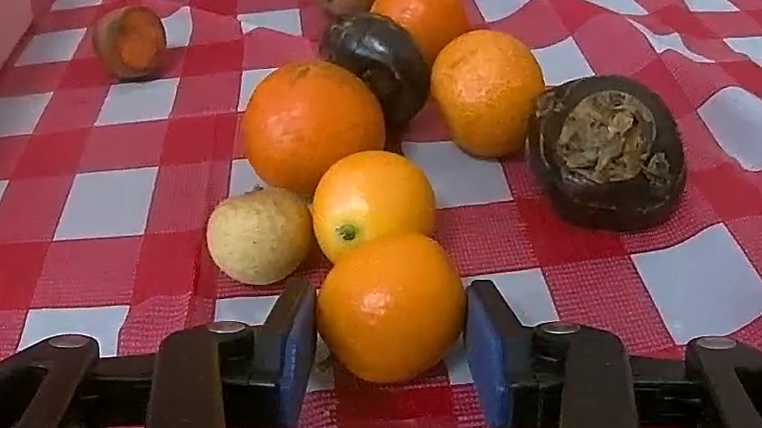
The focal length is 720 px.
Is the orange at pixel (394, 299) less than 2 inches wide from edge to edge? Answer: yep
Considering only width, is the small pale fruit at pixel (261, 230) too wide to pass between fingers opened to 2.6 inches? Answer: nope
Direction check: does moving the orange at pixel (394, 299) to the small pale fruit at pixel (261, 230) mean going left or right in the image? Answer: left
